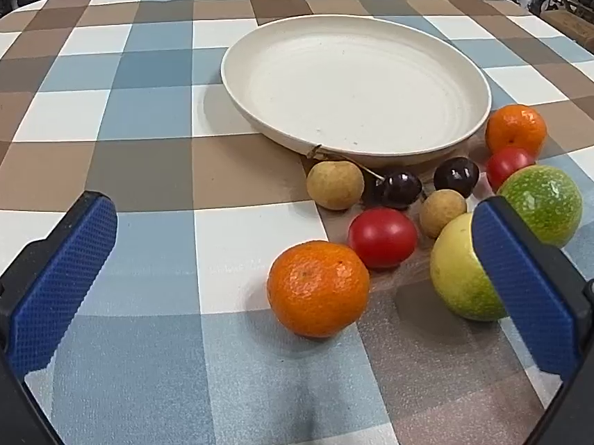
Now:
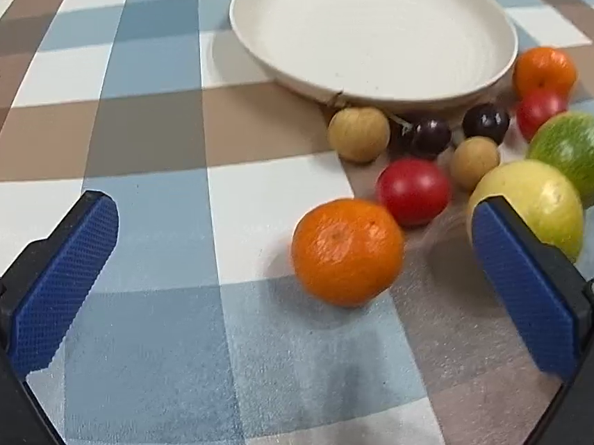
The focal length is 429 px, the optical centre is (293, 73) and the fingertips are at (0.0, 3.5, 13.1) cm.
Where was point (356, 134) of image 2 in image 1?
[332, 184]
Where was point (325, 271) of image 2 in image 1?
[296, 304]
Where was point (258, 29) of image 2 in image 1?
[246, 84]
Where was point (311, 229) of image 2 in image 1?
[285, 266]
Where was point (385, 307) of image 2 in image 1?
[352, 341]
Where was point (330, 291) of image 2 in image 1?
[300, 322]
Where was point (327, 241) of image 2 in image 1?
[299, 277]
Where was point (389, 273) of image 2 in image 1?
[354, 308]
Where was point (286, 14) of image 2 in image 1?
[274, 70]
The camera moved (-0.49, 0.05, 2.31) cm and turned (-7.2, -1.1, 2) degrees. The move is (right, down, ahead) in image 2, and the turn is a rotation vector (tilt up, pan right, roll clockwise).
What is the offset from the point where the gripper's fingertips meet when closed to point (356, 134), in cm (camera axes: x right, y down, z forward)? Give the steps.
In image 1: (332, 184)
Lens distortion: small
Without the rotation = (332, 184) rotated by (7.2, 1.1, -2) degrees = (342, 127)
Disparity in x = 342 - 356 = -14 px
Pixels from centre = 342 - 293 = 49 px
Depth = (focal length · move right - pixels from centre · move ahead) / disparity = (429 · (-0.49) - 49 · 2.31) / (-14) = (-210.21 - 113.19) / (-14) = -323.4 / (-14) = 23.1 cm
Right of the camera = (x - centre x) · depth / focal length = (356 - 293) · 23.1 / 429 = 3.4 cm
Down from the camera = (y - centre y) · depth / focal length = (134 - 73) · 23.1 / 429 = 3.3 cm
From the fingertips = (right, down, depth) - fingertips = (3.4, 3.3, 23.1) - (0.0, 3.5, 13.1) = (3.4, -0.2, 10.0) cm
Is that point where the fingertips would close? no
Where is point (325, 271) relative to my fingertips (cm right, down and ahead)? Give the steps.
In image 1: (296, 304)
Lens distortion: too large to triangulate
Depth by eye ≈ 15.6 cm
Right of the camera ≈ 1.3 cm
Down from the camera ≈ 7.8 cm
From the fingertips = (right, down, depth) - fingertips = (1.3, 7.8, 15.6) - (0.0, 3.5, 13.1) = (1.3, 4.3, 2.5) cm
Is that point where the fingertips would close? no
